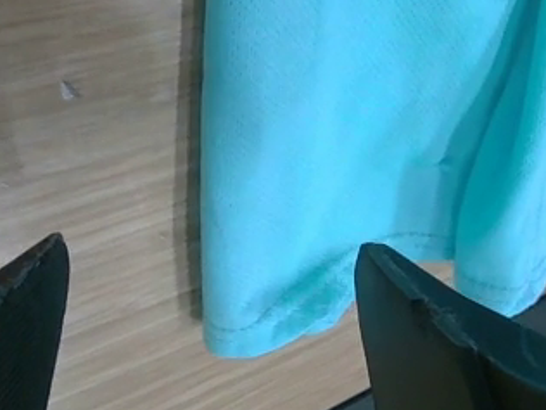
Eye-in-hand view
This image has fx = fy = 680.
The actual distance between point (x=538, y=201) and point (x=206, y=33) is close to 13 centimetres.
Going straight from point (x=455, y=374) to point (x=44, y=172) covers 11 centimetres.
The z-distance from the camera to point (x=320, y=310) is 24 centimetres.
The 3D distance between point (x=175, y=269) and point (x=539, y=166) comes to 12 centimetres.
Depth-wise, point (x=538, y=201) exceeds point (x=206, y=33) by 7 centimetres.
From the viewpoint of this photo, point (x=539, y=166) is 22 centimetres away.
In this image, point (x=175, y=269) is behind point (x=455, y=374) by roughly 12 centimetres.
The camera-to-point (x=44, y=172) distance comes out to 16 centimetres.
